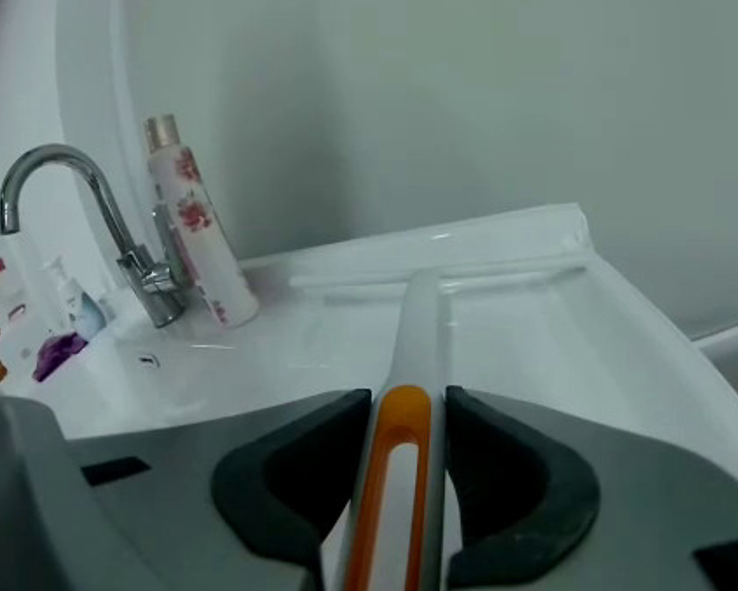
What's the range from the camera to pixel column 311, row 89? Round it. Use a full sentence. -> In this image, the depth of pixel column 311, row 89 is roughly 34cm.
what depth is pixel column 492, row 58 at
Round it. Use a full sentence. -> In camera coordinates, pixel column 492, row 58 has a depth of 25cm.
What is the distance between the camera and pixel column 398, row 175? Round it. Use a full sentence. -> The distance from the camera to pixel column 398, row 175 is 38cm.
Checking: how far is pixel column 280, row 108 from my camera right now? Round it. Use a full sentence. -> The distance from the camera to pixel column 280, row 108 is 37cm.
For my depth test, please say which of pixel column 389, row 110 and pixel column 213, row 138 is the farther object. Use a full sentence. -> Between pixel column 389, row 110 and pixel column 213, row 138, the more distant from the lens is pixel column 213, row 138.
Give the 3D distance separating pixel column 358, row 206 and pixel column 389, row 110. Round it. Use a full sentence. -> Measured point to point, pixel column 358, row 206 and pixel column 389, row 110 are 16cm apart.
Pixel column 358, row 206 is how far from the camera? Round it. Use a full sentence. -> The depth of pixel column 358, row 206 is 42cm.
